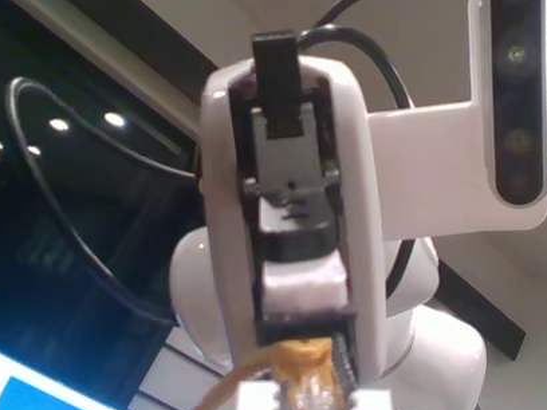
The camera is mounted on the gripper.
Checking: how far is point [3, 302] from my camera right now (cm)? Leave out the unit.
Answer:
289.1
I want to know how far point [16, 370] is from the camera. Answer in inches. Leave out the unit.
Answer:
73.8
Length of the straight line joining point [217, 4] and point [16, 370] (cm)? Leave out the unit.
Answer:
152.6
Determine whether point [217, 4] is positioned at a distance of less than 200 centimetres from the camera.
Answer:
no
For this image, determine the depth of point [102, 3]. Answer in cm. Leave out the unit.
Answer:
285.7
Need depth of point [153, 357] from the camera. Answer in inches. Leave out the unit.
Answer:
107.0
